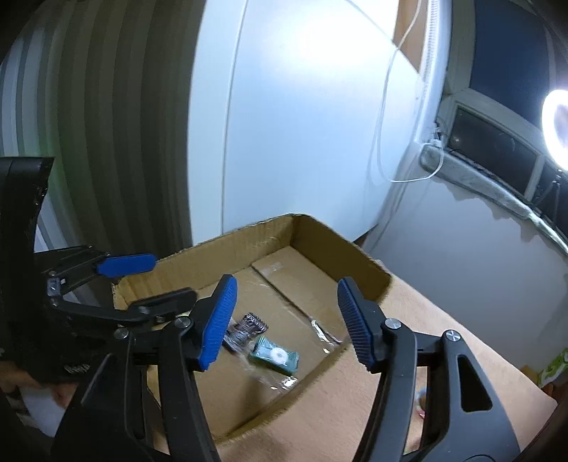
Question: Compute the norm of the vector from the point at (116, 141) to the point at (372, 202). In inches, please. Leave out the unit.
Answer: 23.1

Question: Please report the distance between the lens and the point at (372, 202). In inches, please. Leave out the unit.
Answer: 22.5

Question: Which is nearer to the camera, would you say: the point at (449, 303) or the point at (323, 269)?
Answer: point at (323, 269)

Question: Work out how far the point at (323, 269) is from the point at (370, 400). In inches, please. Leave out the unit.
Answer: 7.4

Question: I'd like the distance from the camera to the point at (323, 162). In inches, please. Leave out the unit.
Answer: 12.5

Question: Which of the point at (161, 127) or the point at (370, 400) is the shorter distance from the camera?
Answer: point at (370, 400)

Question: Distance from camera to the point at (116, 141): does it exceed 20 in?
Answer: no

